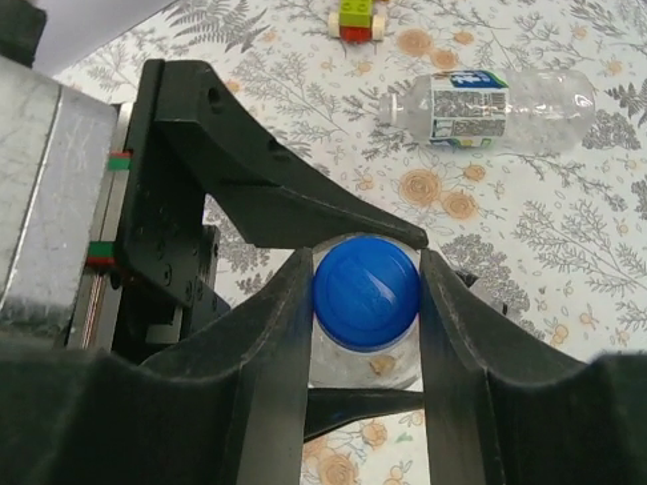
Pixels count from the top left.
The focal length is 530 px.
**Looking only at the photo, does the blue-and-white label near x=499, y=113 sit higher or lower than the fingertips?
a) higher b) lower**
a

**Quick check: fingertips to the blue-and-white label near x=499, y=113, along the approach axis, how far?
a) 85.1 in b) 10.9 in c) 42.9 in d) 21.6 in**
b

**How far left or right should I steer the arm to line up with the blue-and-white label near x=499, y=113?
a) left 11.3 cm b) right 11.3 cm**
b

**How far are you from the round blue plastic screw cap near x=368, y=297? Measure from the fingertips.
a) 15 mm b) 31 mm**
a

